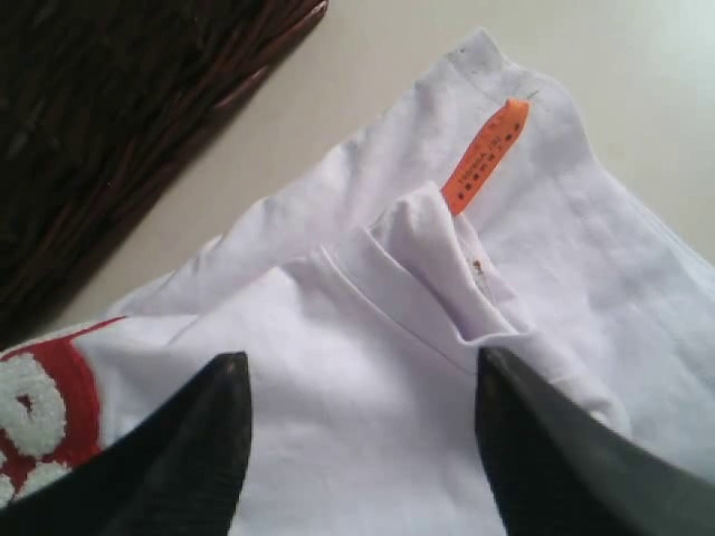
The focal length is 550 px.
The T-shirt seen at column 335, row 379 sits 8 inches from the camera.
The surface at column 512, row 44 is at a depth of 11 inches.
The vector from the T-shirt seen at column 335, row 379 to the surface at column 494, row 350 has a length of 4 inches.
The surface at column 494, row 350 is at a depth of 4 inches.
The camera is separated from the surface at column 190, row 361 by 8 inches.
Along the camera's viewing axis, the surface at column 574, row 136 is 9 inches out.
